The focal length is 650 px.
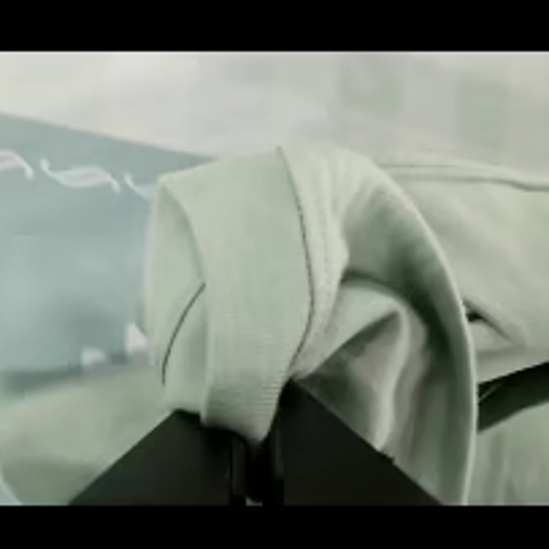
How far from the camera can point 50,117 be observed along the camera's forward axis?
0.257 m

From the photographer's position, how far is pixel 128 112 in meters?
0.272

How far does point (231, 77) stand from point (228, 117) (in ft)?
0.061

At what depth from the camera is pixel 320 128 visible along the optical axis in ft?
1.033

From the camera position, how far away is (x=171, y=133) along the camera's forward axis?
28.0 cm

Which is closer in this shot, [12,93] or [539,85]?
[12,93]

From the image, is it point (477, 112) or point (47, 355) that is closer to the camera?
point (47, 355)

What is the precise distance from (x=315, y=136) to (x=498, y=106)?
0.406 feet

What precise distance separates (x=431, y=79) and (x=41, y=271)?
223mm

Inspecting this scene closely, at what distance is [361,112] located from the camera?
0.326m

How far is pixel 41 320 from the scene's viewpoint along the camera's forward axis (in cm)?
25.2

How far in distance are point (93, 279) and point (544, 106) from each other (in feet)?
0.925

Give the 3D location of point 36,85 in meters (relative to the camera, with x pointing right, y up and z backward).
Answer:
(-0.093, 0.074, -0.255)

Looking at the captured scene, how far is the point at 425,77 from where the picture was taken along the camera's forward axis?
0.346m

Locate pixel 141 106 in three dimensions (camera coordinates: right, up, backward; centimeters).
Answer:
(-5.6, 7.1, -27.5)

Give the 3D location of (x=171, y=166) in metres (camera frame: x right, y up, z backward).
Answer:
(-0.044, 0.046, -0.279)

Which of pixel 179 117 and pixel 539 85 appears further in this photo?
pixel 539 85

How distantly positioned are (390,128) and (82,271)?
17.2cm

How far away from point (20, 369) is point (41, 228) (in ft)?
0.181

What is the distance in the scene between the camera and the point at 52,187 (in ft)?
0.839

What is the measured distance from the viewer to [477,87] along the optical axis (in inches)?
14.26
